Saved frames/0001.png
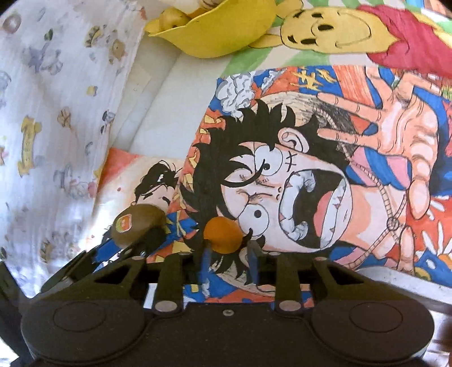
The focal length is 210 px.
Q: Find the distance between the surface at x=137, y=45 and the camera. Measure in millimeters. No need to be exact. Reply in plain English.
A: It's roughly 249 mm from the lens.
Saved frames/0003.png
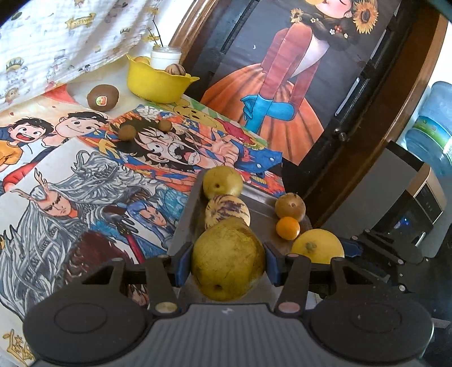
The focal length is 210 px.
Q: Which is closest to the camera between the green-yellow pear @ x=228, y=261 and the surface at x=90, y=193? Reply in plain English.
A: The green-yellow pear @ x=228, y=261 is nearer.
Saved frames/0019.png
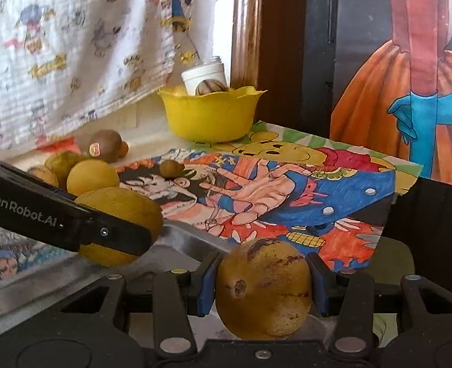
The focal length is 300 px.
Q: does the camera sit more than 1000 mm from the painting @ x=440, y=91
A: No.
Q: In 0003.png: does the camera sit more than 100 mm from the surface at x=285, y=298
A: No.
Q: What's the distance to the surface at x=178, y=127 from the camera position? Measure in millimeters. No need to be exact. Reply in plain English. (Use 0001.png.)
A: I'd say 272 mm.
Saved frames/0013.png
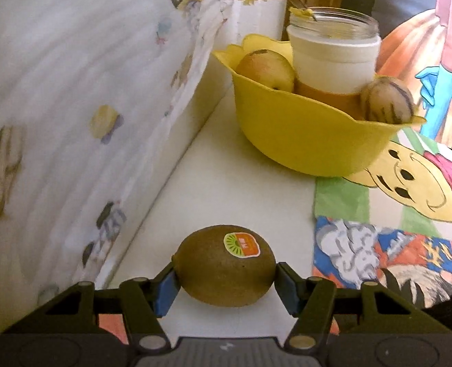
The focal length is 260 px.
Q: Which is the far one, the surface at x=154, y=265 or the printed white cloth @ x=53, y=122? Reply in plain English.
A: That would be the surface at x=154, y=265.
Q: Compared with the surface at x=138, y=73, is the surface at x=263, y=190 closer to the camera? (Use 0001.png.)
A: Yes.
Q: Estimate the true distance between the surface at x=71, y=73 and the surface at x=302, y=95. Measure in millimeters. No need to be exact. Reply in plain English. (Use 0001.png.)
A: Estimated: 293 mm.
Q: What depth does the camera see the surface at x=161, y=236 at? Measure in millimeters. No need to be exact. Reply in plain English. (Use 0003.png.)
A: Its depth is about 193 mm.
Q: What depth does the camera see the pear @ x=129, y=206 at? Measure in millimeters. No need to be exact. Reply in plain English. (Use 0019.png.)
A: I'd estimate 188 mm.
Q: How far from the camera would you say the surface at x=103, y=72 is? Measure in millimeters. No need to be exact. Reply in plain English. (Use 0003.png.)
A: Its depth is about 393 mm.
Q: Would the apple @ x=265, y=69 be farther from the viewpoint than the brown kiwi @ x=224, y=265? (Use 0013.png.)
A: Yes.
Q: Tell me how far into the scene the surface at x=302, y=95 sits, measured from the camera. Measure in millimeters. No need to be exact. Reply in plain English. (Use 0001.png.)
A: About 187 mm from the camera.
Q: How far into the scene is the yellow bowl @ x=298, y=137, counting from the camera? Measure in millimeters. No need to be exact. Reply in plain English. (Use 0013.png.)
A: The yellow bowl @ x=298, y=137 sits about 199 mm away.
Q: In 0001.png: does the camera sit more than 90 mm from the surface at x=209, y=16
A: Yes.
